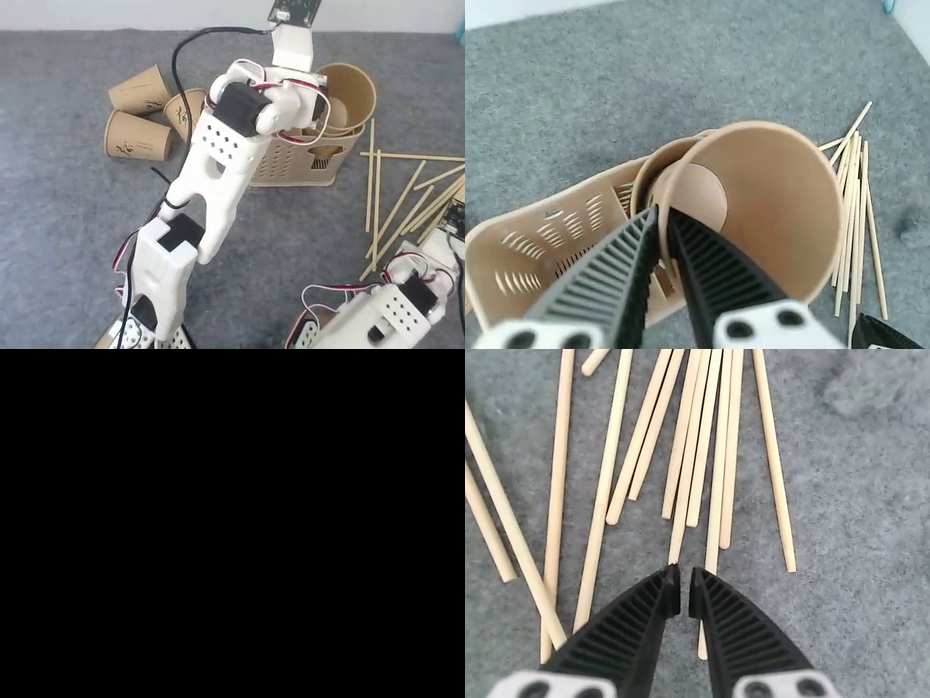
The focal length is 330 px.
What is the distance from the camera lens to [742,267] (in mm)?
96

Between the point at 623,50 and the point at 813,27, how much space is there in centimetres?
26.5

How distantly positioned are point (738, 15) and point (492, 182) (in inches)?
13.63

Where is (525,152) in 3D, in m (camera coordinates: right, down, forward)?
(-0.160, -0.022, 0.309)

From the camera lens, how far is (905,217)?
0.381m

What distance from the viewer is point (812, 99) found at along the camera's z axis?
0.409 metres

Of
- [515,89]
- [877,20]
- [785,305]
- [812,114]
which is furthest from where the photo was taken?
[877,20]

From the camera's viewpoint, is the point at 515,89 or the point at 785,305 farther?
the point at 515,89

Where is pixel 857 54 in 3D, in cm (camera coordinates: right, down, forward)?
(22.3, -16.9, 45.6)

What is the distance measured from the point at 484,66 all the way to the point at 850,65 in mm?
437

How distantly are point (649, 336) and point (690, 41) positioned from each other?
0.321 meters

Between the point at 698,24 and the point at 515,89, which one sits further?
the point at 698,24

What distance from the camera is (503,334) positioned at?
2.79 inches

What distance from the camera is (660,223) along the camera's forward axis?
122mm

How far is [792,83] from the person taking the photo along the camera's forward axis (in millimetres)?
410

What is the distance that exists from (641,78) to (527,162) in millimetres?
146

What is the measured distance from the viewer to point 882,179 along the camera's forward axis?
391 millimetres

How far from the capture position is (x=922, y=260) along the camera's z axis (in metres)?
0.368

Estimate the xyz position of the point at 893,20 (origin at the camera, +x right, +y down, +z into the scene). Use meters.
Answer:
(0.301, -0.238, 0.501)

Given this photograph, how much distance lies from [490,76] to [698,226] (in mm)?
312

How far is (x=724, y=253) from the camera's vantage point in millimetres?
103

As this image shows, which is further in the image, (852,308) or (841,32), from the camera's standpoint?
(841,32)

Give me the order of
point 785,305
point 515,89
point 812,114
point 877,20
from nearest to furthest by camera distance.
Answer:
point 785,305, point 515,89, point 812,114, point 877,20
